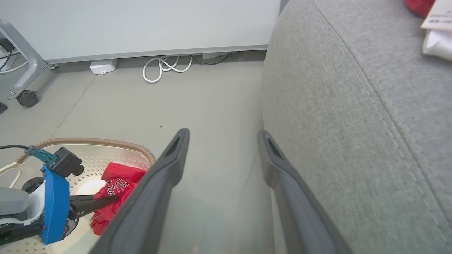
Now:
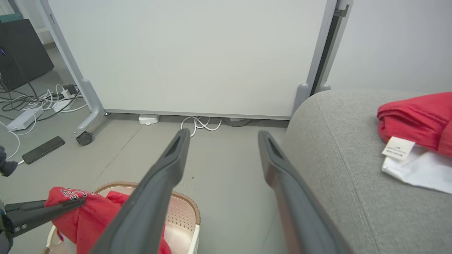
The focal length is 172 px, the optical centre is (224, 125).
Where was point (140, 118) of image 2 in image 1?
[92, 67]
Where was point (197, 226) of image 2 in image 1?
hidden
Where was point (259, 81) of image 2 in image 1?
out of view
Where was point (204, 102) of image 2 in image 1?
[165, 35]
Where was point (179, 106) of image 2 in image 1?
[135, 43]
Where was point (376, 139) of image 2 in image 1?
[405, 15]
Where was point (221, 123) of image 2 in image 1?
[192, 62]
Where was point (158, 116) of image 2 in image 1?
[114, 62]
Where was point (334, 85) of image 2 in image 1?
out of view
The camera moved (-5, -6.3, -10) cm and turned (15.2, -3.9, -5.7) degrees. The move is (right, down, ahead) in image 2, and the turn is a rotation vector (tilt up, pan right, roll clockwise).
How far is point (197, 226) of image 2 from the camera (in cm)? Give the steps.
Same point in image 1: hidden, so can't triangulate
Estimated depth ≈ 34.0 cm
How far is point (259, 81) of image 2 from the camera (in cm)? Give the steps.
Same point in image 1: out of view, so can't triangulate
Estimated depth ≈ 67.5 cm
